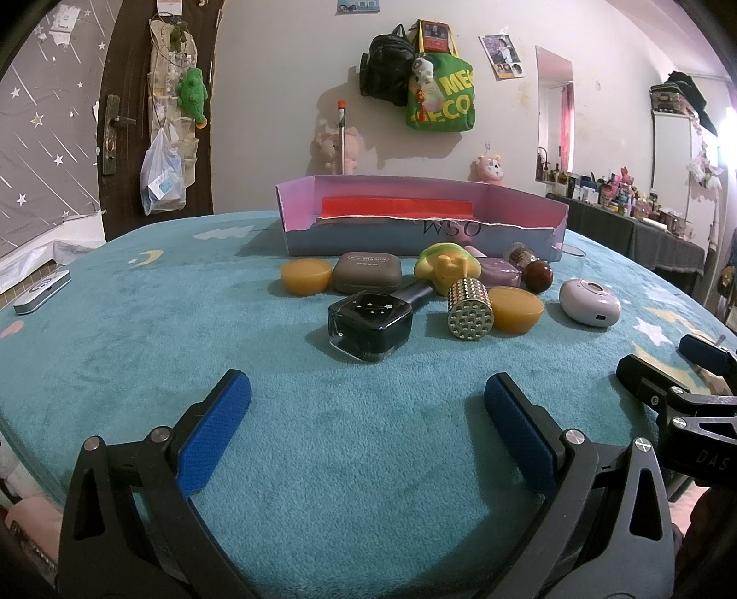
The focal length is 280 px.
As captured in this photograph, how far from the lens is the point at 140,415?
0.085 metres

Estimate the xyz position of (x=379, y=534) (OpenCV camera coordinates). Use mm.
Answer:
(4, 67, 58)

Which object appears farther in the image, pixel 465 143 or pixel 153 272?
pixel 465 143

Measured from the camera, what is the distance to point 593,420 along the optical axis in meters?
0.085

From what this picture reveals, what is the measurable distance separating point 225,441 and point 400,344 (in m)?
0.093

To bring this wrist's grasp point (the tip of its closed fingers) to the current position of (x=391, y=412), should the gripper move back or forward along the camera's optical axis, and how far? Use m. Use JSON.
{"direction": "back", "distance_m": 0.028}

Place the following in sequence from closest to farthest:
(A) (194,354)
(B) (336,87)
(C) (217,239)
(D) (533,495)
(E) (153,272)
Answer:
(D) (533,495), (A) (194,354), (E) (153,272), (C) (217,239), (B) (336,87)

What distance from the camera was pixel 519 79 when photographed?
1039 millimetres

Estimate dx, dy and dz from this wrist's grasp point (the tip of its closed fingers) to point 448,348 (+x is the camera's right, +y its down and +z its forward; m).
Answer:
(0.043, -0.007, 0.010)

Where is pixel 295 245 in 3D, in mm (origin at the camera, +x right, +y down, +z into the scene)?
(-65, -45, 254)

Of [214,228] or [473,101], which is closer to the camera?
[214,228]

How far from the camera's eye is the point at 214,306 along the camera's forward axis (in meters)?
0.174

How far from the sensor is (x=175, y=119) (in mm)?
757

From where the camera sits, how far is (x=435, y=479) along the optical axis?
0.075 metres

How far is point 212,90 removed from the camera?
3.303ft

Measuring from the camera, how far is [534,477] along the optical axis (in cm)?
6.0

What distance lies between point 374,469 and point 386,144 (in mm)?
1373

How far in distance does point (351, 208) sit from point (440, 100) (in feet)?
3.074

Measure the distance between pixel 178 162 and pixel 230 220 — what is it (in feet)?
1.967

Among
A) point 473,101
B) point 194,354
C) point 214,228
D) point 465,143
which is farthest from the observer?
point 465,143

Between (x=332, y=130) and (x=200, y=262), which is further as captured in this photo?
(x=332, y=130)

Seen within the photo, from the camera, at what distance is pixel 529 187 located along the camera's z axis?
132.0 centimetres

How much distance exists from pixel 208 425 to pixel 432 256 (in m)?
0.163

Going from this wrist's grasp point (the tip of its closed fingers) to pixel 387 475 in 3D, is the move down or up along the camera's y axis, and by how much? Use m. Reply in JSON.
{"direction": "down", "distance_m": 0.023}

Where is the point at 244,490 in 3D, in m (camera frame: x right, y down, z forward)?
(-0.038, 0.062, 0.068)

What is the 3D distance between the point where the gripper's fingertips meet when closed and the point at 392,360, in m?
0.013

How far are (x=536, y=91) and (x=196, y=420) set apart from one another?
182.8 centimetres
